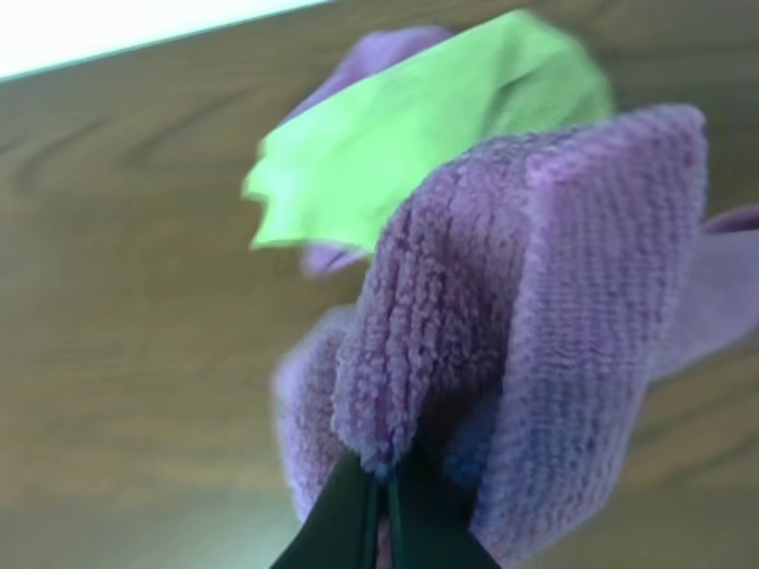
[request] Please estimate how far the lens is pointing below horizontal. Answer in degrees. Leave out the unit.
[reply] 71
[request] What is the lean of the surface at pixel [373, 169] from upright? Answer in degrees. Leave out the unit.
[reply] 62
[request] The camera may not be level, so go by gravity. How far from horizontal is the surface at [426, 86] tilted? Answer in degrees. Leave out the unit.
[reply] 8
